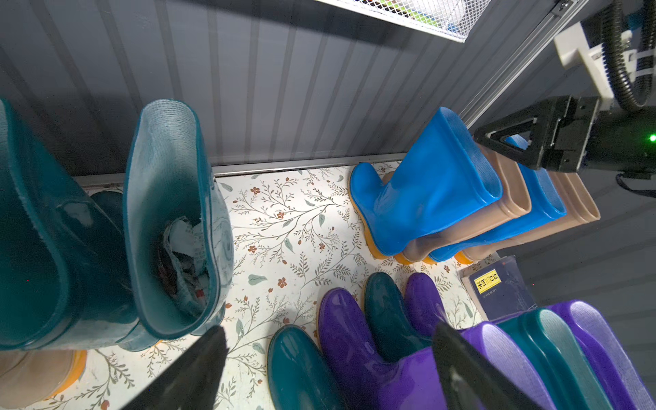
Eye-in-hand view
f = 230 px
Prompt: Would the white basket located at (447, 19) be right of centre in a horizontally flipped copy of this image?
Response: No

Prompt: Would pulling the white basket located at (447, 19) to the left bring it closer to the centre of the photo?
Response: Yes

